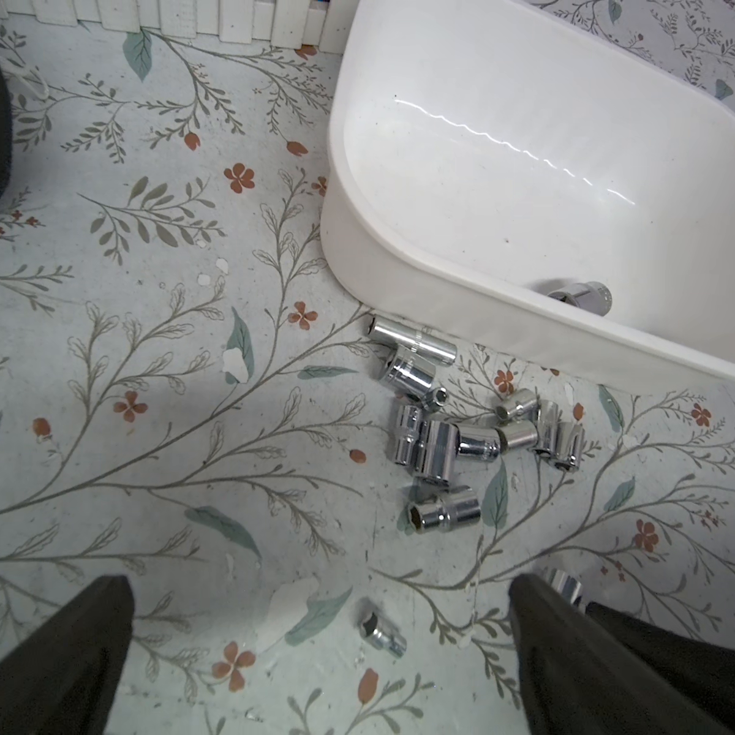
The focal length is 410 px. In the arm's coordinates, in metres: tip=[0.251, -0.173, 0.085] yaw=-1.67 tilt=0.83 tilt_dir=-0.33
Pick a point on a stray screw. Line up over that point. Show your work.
Stray screw: pixel (383, 633)
Spot straight below the gripper: (282, 560)
Error right in the image ≈ 0.040 m
Error up in the image ≈ -0.025 m
Image right, in the arm's axes = (cos(yaw), sin(yaw)) = (cos(-1.67), sin(-1.67)) = (-0.099, -0.995)
Image up, in the arm's axes = (-sin(yaw), cos(yaw)) = (0.995, -0.099)
Move = error right · image right + error up · image up = 0.040 · (-0.099, -0.995) + (-0.025) · (0.995, -0.099) = (-0.029, -0.037) m
Goal = tip + move = (0.251, -0.173) + (-0.029, -0.037) = (0.222, -0.210) m
Length of the move = √((-0.029)² + (-0.037)²) = 0.047 m
Lined up already (within 0.02 m)? 0.047 ≥ 0.02, so no
